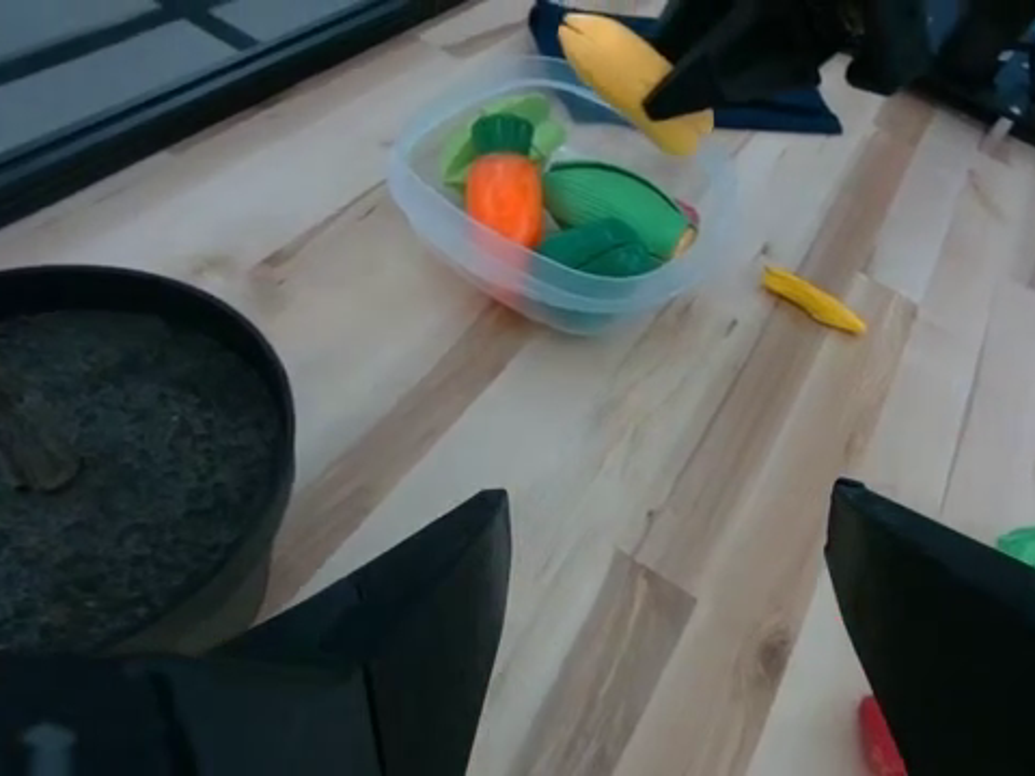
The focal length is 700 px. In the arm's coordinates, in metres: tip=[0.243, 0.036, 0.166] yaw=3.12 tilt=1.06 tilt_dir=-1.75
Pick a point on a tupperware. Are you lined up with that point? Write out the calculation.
Tupperware: at (443, 205)
Going straight down, the gripper lands at: (494, 764)
Offset right in the picture ≈ -0.056 m
Offset up in the picture ≈ 0.226 m
Picture right, in the arm's axes = (cos(yaw), sin(yaw)) = (cos(3.12), sin(3.12)) = (-1.000, 0.022)
Picture up, in the arm's axes = (-sin(yaw), cos(yaw)) = (-0.022, -1.000)
Move = offset right × picture right + offset up × picture up = -0.056 × (-1.000, 0.022) + 0.226 × (-0.022, -1.000) = (0.051, -0.227) m
New position = tip + move = (0.243, 0.036) + (0.051, -0.227) = (0.294, -0.191) m
Distance to move = √(0.051² + (-0.227)²) = 0.233 m
Lined up (within 0.02 m)? 0.233 ≥ 0.02, so no
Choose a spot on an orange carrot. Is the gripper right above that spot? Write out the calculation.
Orange carrot: at (505, 195)
Going straight down, the gripper lands at: (494, 764)
Offset right in the picture ≈ -0.027 m
Offset up in the picture ≈ 0.240 m
Picture right, in the arm's axes = (cos(yaw), sin(yaw)) = (cos(3.12), sin(3.12)) = (-1.000, 0.022)
Picture up, in the arm's axes = (-sin(yaw), cos(yaw)) = (-0.022, -1.000)
Move = offset right × picture right + offset up × picture up = -0.027 × (-1.000, 0.022) + 0.240 × (-0.022, -1.000) = (0.022, -0.241) m
New position = tip + move = (0.243, 0.036) + (0.022, -0.241) = (0.265, -0.205) m
Distance to move = √(0.022² + (-0.241)²) = 0.242 m
Lined up (within 0.02 m)? 0.242 ≥ 0.02, so no
